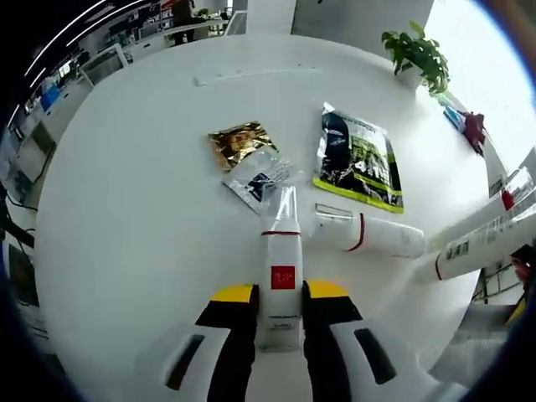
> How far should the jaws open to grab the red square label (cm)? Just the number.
1.4
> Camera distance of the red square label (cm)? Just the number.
9.9
